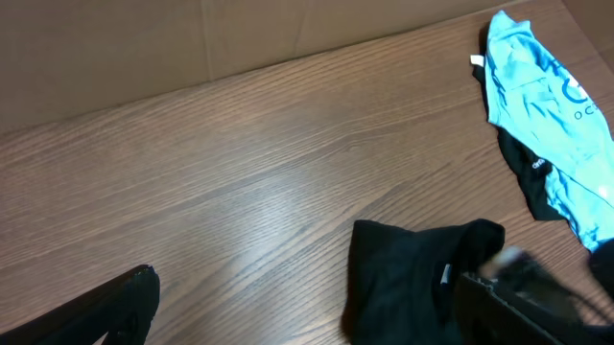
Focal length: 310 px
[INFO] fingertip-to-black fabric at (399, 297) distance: 32.8 centimetres.
